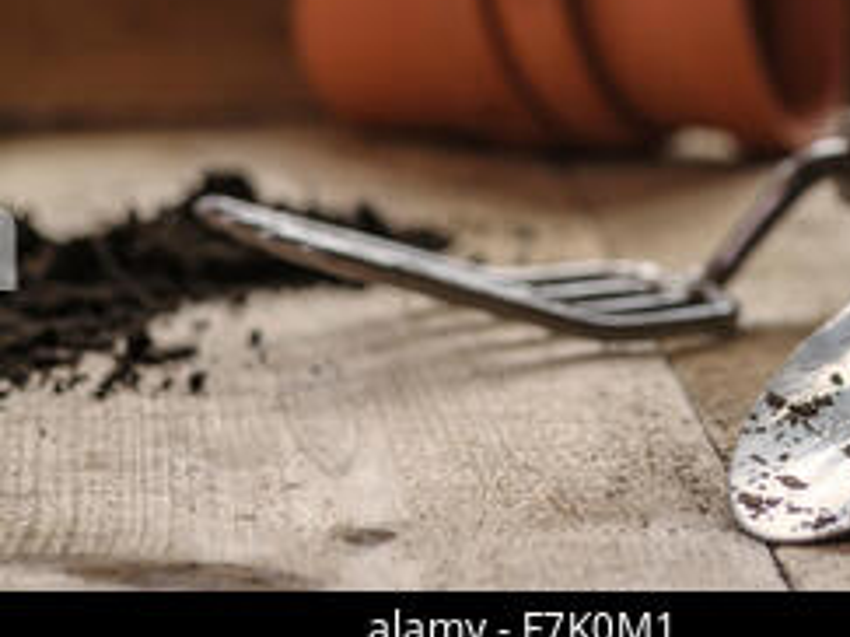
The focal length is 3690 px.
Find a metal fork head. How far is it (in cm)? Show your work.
Pixel: (484, 288)
Edge pixels: (197, 211), (729, 323)
Apparent size = sqrt((729 - 197)^2 + (323 - 211)^2) = 544 px
Actual size ≈ 12.7 cm
Depth = focal length * actual size / apparent size = 3690 * 12.7 / 544 = 86.1 cm
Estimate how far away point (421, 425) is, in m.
0.80
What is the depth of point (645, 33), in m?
1.07
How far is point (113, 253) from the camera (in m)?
0.91
